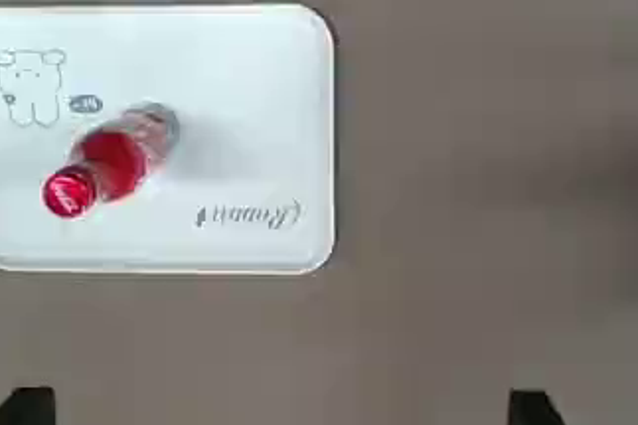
**Question:** How should I move — left/right, up/down — so the gripper aims at the red cola bottle at <103, 165>?
**Answer:** Left by 13.8 cm / up by 0.2 cm

**Question:** how far do I still have to push forward to be even with the red cola bottle at <103, 165>
**Answer:** About 32.8 cm

